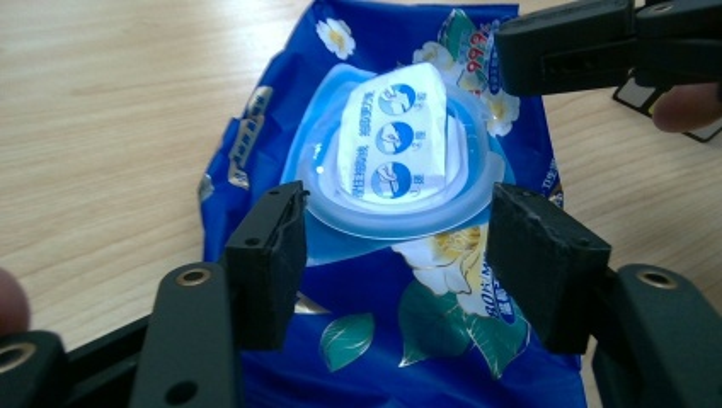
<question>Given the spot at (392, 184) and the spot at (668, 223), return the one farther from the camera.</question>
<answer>the spot at (668, 223)</answer>
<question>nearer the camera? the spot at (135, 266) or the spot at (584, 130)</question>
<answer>the spot at (135, 266)</answer>
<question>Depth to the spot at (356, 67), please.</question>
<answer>approximately 18.4cm</answer>
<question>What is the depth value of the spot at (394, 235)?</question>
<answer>approximately 13.1cm</answer>
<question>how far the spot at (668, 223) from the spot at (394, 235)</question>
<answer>approximately 14.0cm</answer>
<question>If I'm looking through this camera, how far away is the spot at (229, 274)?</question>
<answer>approximately 7.1cm</answer>
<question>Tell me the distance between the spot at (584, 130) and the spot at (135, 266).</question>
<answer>approximately 23.4cm</answer>
